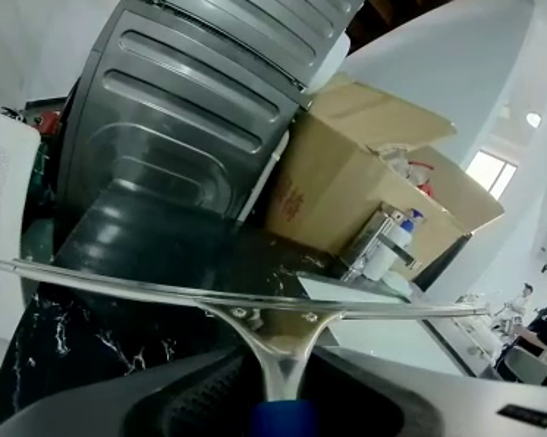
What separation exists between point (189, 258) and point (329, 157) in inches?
17.70

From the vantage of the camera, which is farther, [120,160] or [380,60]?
[380,60]

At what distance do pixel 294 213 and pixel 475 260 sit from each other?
1656mm

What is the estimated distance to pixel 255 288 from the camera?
23.8 cm

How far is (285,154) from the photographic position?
73.4 centimetres

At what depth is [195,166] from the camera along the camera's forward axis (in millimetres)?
579

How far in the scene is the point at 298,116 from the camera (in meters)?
0.715

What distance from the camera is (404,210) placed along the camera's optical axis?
500mm

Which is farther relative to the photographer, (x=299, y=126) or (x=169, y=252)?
(x=299, y=126)

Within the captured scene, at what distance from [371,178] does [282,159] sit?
358mm

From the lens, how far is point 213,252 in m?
0.241

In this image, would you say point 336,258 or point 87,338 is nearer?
point 87,338

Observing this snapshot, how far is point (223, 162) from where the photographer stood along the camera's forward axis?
1.963ft

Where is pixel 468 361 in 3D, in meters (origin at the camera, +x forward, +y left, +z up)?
(0.390, -0.511, -0.359)

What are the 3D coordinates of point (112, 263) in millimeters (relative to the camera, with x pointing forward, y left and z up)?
(169, 143, -37)

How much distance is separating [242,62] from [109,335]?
23.07 inches

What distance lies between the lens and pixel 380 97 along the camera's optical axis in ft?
2.054

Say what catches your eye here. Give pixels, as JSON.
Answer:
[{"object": "blade", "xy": [250, 301]}]
